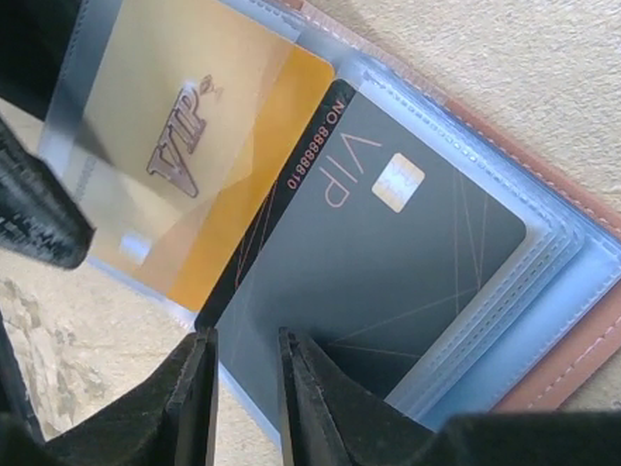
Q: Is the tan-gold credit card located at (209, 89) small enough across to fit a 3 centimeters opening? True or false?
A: False.
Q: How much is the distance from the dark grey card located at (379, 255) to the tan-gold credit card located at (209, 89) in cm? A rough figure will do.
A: Approx. 6 centimeters.
